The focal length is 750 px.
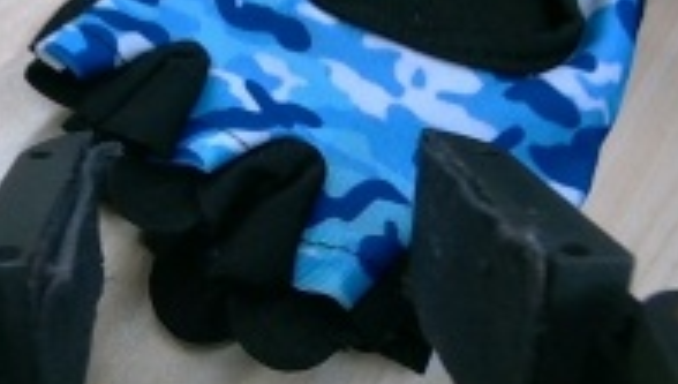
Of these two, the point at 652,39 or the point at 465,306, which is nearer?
the point at 465,306

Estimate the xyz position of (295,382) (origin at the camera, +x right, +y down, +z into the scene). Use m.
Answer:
(-0.008, 0.031, 0.126)

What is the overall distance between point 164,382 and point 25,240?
55 mm

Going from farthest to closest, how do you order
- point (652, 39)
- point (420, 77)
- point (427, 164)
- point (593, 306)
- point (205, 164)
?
point (652, 39), point (420, 77), point (205, 164), point (427, 164), point (593, 306)

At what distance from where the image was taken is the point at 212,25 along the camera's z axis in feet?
0.426

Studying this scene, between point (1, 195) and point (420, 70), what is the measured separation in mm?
85

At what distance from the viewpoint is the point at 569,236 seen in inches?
3.07

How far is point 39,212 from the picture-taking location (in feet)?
0.245

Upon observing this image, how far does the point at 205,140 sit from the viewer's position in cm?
11.9

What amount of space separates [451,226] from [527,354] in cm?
1.9

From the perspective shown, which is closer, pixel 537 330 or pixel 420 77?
pixel 537 330

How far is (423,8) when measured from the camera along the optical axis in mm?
149

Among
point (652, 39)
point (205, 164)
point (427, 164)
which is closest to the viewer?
point (427, 164)

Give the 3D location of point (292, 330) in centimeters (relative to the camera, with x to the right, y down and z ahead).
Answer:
(-0.8, 2.2, 12.2)

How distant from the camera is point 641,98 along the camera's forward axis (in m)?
0.180

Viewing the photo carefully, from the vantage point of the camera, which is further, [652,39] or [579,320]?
[652,39]

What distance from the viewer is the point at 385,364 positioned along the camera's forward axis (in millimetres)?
132

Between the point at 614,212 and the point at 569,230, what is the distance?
90 millimetres

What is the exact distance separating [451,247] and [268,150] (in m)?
0.042

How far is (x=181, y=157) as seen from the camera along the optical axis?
11.1cm

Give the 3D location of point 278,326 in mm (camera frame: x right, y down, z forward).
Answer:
(-10, 21, 121)

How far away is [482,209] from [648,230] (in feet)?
0.303

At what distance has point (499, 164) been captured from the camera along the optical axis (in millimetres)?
95
